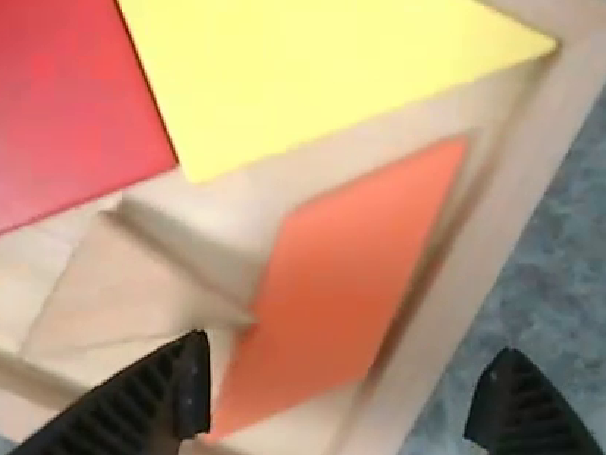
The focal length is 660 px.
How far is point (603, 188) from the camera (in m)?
0.133
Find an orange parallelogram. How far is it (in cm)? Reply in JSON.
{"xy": [349, 261], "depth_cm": 13.3}
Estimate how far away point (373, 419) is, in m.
0.140
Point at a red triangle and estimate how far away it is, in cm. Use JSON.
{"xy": [21, 113], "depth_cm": 12.4}
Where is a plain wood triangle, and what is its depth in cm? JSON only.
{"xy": [122, 297], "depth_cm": 13.2}
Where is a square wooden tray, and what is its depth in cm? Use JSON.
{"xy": [590, 56], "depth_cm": 12.0}
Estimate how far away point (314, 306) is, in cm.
13.5
